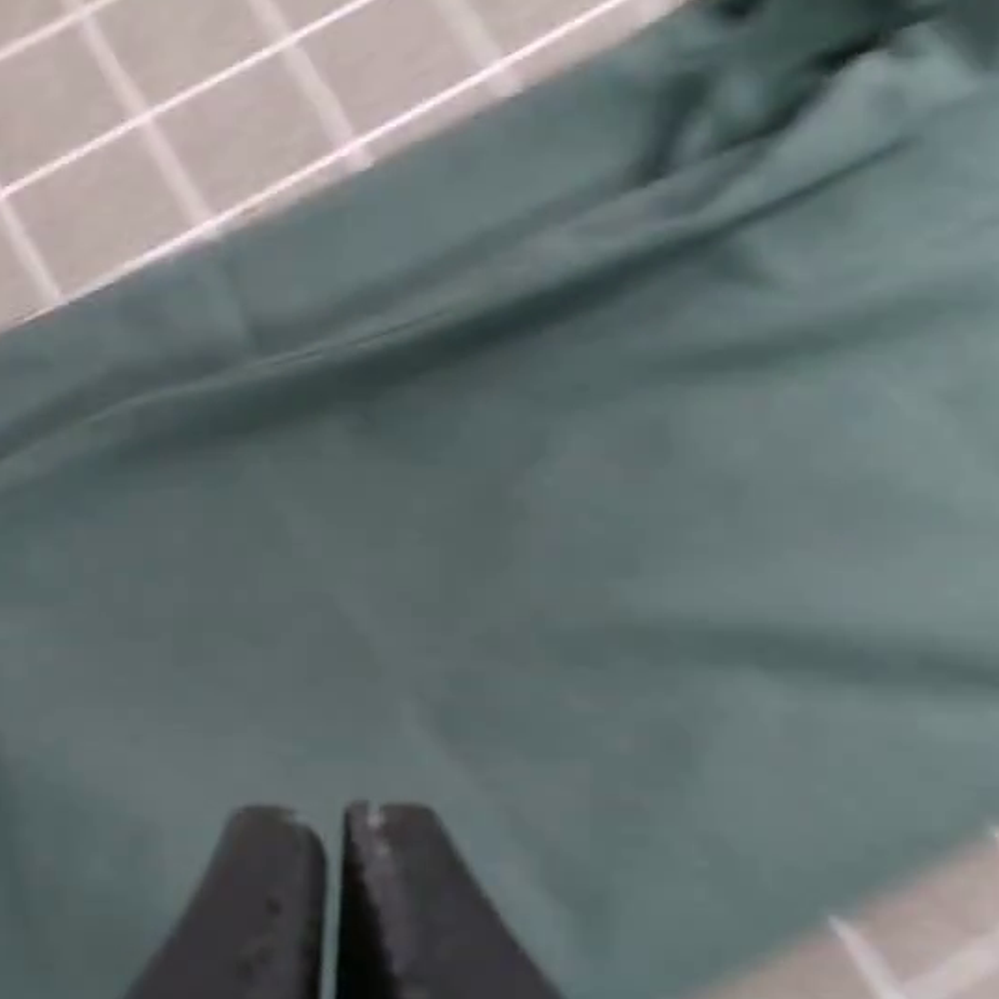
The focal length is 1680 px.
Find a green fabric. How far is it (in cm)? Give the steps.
Location: (685, 490)
Edges: (519, 97), (879, 886)
Size in the image = √((879 - 519)² + (886 - 97)²) = 867 px
True size ≈ 23.2 cm
Depth = focal length × true size / size in the image = 1680 × 23.2 / 867 = 45.0 cm
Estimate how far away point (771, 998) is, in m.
0.418
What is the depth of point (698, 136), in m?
0.458
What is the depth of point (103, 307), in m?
0.458
